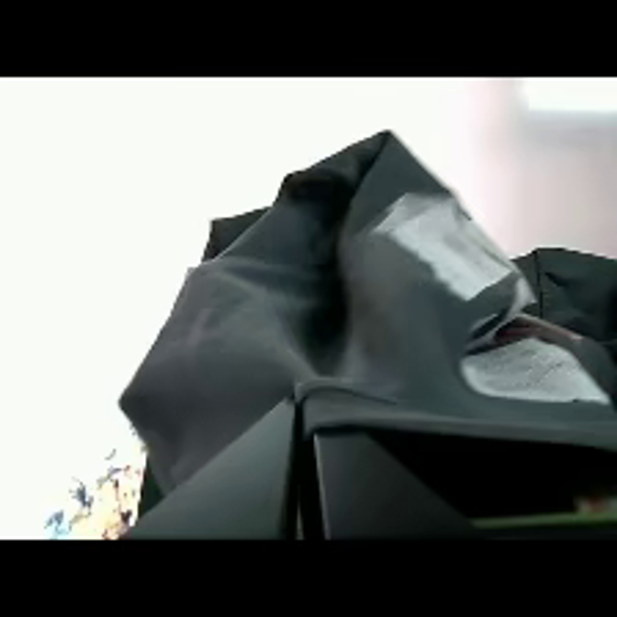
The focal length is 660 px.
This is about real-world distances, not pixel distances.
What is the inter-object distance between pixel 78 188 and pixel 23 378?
0.371 feet

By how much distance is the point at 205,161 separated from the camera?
1.325ft

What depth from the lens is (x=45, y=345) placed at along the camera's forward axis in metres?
0.379

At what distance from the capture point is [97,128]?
37.8 centimetres

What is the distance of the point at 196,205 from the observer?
0.405 meters

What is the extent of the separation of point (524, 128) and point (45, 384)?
0.398m

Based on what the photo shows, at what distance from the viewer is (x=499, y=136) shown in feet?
1.663

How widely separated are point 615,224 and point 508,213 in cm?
11.5

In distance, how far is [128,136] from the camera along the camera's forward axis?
15.13 inches

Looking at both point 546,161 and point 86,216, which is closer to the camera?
point 86,216

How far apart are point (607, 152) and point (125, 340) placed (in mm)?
426

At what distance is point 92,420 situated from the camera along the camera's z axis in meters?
0.391

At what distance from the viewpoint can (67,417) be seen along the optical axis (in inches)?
15.18

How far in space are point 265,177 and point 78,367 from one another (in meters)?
0.165

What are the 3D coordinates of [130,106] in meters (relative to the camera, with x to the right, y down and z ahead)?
(-0.091, -0.124, 0.383)

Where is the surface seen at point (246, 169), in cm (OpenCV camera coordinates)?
(-2.6, -9.4, 41.5)

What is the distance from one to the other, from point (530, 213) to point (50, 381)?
0.378 meters

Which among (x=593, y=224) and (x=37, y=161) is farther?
(x=593, y=224)

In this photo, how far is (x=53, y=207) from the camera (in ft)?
1.234

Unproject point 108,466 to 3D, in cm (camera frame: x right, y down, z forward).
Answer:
(-10.7, 8.9, 39.6)
